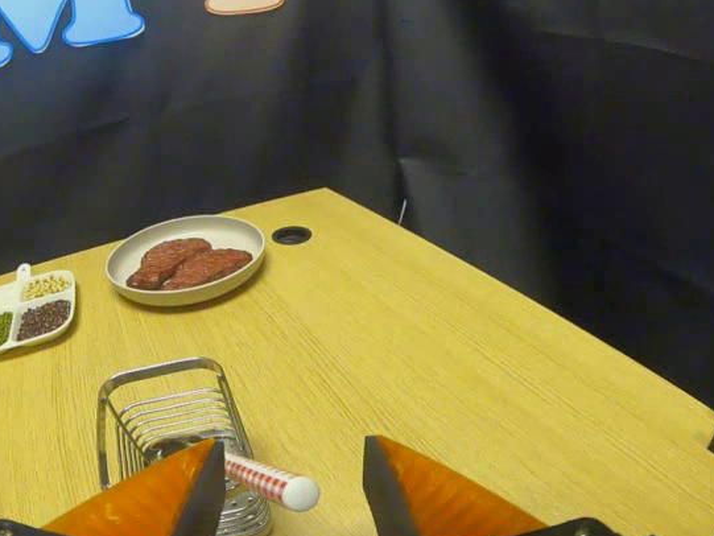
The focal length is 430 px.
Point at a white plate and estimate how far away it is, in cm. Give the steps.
Position in the image: (231, 235)
Opposite edges: (108, 276), (265, 245)
Span in the image = √((265 - 108)² + (276 - 245)²) = 160 px
True span ≈ 20.2 cm
Depth = focal length · true span / span in the image = 430 · 20.2 / 160 = 54.3 cm
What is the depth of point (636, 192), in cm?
50.9
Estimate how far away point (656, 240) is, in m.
0.501
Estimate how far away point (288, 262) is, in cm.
54.3
